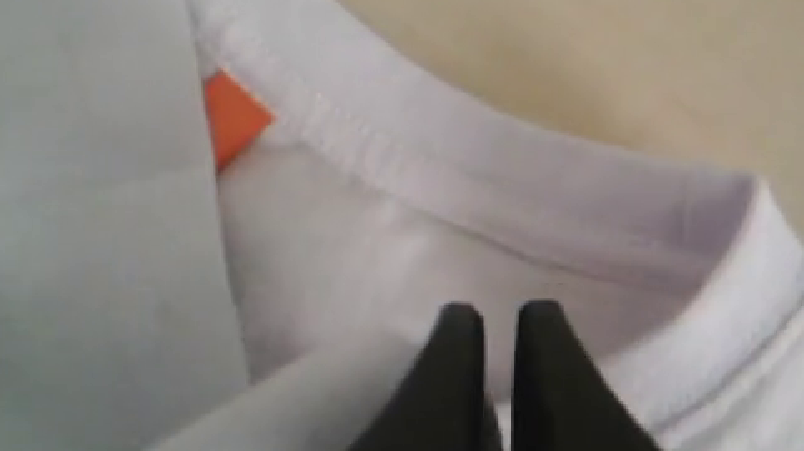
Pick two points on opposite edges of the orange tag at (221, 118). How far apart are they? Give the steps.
True size ≈ 1.2 cm
Edges: (205, 102), (248, 145)
Size in the image = √((248 - 205)² + (145 - 102)²) = 61 px
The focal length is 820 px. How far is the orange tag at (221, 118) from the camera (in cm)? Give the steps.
Distance = focal length × true size / size in the image = 820 × 1.2 / 61 = 16.1 cm
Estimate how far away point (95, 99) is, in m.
0.164
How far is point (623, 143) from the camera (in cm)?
16.3
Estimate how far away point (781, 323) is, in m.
0.148
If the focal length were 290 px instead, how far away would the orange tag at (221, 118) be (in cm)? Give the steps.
Distance = focal length × true size / size in the image = 290 × 1.2 / 61 = 5.7 cm
